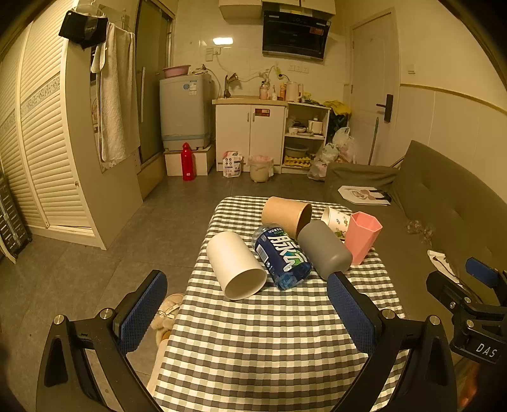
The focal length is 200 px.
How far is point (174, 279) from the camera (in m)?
0.906
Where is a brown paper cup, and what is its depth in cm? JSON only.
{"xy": [286, 215], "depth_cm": 38.2}
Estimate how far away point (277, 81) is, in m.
1.853
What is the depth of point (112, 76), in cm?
73.3
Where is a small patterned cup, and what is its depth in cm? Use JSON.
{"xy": [335, 220], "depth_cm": 38.9}
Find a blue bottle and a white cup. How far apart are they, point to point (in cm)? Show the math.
Blue bottle: pixel (282, 260), depth ≈ 28.5 cm
White cup: pixel (235, 266), depth ≈ 26.7 cm
Offset across the image ≈ 6.9 cm
Depth offset = 28.5 − 26.7 = 1.8 cm
Straight-line distance = √(offset across the image² + depth offset²) = √(6.9² + 1.8²) = 7.1 cm
